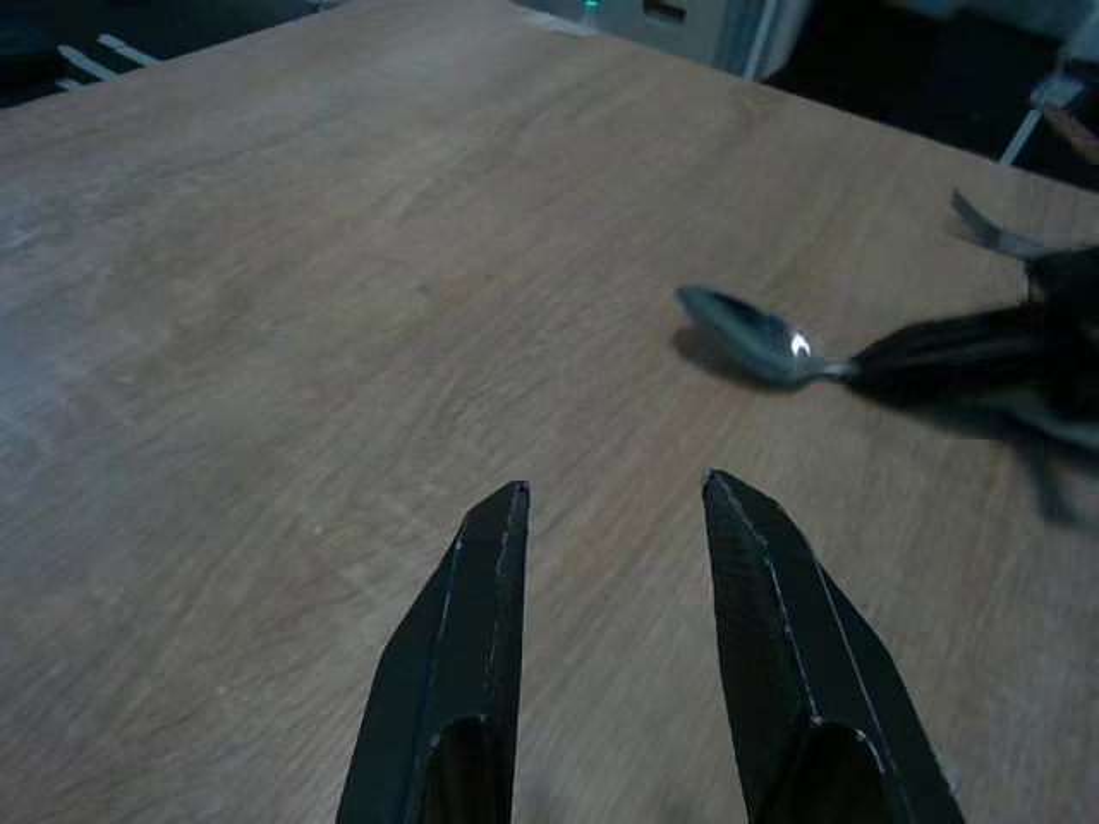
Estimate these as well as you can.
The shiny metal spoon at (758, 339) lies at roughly 29.5 centimetres from the camera.
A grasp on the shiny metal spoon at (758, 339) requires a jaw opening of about 2.7 centimetres.
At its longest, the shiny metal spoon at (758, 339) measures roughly 7.0 centimetres.
